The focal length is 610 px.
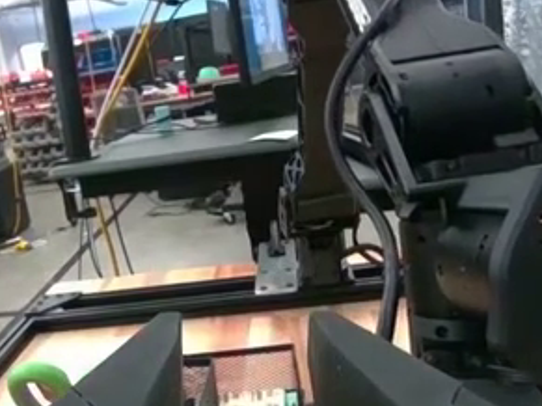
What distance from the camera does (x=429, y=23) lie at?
33.2 cm

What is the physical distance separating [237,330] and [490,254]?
1.510ft

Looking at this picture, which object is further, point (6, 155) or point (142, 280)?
point (6, 155)

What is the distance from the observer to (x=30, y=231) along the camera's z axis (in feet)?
14.375

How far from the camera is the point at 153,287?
2.552ft

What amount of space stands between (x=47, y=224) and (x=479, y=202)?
4611 millimetres

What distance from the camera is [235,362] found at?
1.812 feet

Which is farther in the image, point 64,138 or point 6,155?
point 6,155

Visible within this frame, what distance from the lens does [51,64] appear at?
42.69 inches

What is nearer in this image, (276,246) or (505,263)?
(505,263)

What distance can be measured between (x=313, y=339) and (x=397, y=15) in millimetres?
274

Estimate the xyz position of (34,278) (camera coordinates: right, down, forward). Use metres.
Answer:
(-1.400, 0.445, 3.411)

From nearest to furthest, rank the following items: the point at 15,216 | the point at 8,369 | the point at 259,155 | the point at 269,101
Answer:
the point at 8,369 < the point at 259,155 < the point at 269,101 < the point at 15,216

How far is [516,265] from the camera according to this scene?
21.6 cm

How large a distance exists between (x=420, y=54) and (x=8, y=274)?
3691mm

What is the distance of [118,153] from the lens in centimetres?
110.2

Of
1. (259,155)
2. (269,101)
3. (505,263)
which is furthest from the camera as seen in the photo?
(269,101)

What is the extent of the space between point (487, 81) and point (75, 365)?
50.1cm

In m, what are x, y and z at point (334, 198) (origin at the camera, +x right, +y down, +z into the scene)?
(0.064, -0.004, 0.652)

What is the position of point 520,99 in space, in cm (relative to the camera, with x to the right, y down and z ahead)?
(11.1, -4.6, 29.1)

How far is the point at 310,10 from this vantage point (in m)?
0.515

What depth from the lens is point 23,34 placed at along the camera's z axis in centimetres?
478.6

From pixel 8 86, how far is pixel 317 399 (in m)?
5.118
